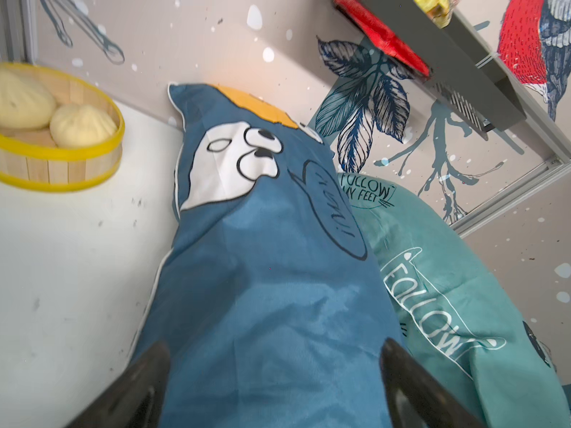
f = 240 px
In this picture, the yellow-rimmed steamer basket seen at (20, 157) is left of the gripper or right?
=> Left
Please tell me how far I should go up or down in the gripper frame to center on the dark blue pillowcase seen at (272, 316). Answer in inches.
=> Down: 2.7 inches
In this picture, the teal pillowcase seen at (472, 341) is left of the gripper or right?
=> Right
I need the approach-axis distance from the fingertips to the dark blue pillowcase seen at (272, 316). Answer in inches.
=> 3.0 inches
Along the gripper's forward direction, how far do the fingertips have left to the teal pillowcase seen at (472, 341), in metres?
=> 0.179 metres
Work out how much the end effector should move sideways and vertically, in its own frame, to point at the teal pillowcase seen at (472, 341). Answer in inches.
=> Right: 11.8 inches / down: 9.4 inches
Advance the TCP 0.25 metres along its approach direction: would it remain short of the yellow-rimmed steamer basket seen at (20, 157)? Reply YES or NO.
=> NO
